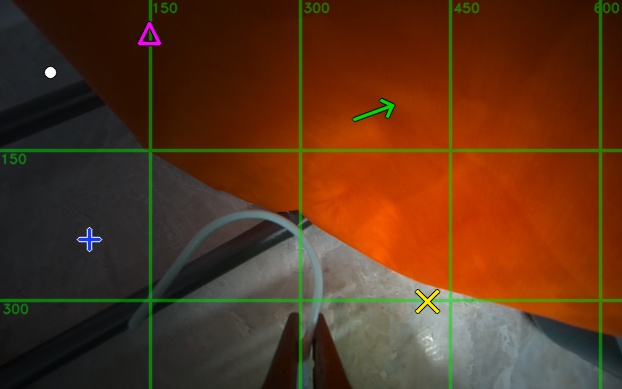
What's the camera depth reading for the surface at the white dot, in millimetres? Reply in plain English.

Looks like 201 millimeters.

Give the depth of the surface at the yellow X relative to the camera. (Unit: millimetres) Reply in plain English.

Looks like 191 millimeters.

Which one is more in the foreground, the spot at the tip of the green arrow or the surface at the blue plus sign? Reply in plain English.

It looks like the spot at the tip of the green arrow is nearer.

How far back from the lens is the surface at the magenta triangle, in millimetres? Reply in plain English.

That's 74 millimeters.

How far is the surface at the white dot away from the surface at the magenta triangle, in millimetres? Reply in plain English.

roughly 231 millimeters

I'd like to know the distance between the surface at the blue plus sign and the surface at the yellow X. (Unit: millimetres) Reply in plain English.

Estimated: 291 millimeters.

